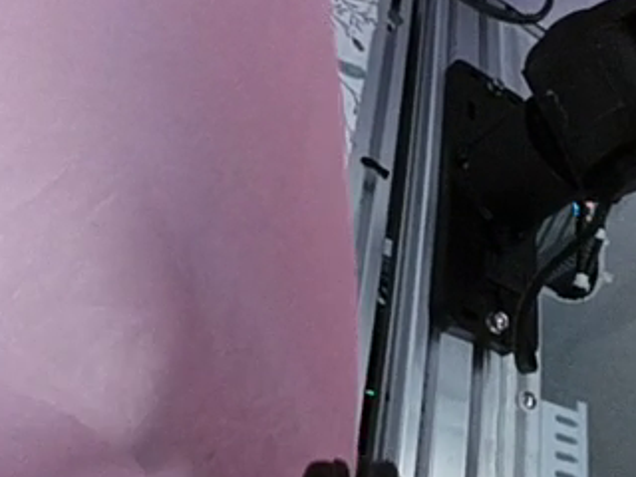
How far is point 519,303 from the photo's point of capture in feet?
1.189

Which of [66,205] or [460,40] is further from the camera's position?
[460,40]

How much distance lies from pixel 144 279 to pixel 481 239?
199mm

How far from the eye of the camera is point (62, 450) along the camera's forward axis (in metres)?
0.209

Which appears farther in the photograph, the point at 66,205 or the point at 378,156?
the point at 378,156

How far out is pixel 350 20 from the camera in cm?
41.3

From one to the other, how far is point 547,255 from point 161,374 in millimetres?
257

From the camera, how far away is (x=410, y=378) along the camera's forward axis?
316 mm

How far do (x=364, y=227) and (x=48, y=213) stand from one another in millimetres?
161

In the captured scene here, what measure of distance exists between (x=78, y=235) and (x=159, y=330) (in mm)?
46

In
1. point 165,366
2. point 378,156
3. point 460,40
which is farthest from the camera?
point 460,40

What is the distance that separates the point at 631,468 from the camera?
364mm

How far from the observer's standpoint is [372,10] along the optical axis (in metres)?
0.429

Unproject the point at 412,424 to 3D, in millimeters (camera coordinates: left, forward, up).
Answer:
(-43, 305, -87)

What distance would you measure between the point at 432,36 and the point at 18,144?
0.300 meters

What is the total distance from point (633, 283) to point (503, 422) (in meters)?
0.182

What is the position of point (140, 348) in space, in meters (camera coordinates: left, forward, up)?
(0.063, 0.235, -0.040)

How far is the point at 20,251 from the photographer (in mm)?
226

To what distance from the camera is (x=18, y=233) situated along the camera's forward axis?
228 millimetres

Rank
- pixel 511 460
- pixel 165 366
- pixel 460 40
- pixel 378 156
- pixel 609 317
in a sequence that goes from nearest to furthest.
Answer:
pixel 165 366 < pixel 511 460 < pixel 378 156 < pixel 609 317 < pixel 460 40

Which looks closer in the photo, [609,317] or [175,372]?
[175,372]

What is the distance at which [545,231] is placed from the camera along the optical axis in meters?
0.402

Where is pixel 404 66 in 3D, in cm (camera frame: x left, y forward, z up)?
(-5.6, 42.5, 11.1)
